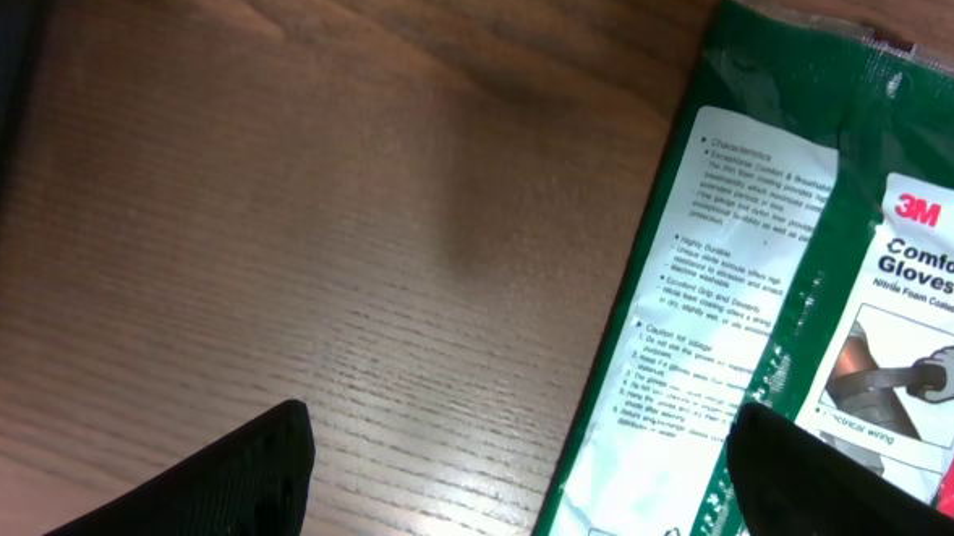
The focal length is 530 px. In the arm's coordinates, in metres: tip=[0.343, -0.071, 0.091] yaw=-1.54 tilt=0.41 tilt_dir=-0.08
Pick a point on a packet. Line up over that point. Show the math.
Packet: at (825, 282)
Spot straight below the gripper: (501, 321)
Error right in the image ≈ 0.111 m
Error up in the image ≈ 0.018 m
Image right, in the arm's axes = (cos(yaw), sin(yaw)) = (cos(-1.54), sin(-1.54)) = (0.031, -1.000)
Image up, in the arm's axes = (-sin(yaw), cos(yaw)) = (1.000, 0.031)
Move = error right × image right + error up × image up = 0.111 × (0.031, -1.000) + 0.018 × (1.000, 0.031) = (0.021, -0.110) m
Target = tip + move = (0.343, -0.071) + (0.021, -0.110) = (0.364, -0.181) m
Length of the move = √(0.021² + (-0.110)²) = 0.112 m
Lined up before moving (within 0.02 m)? 0.112 ≥ 0.02, so no
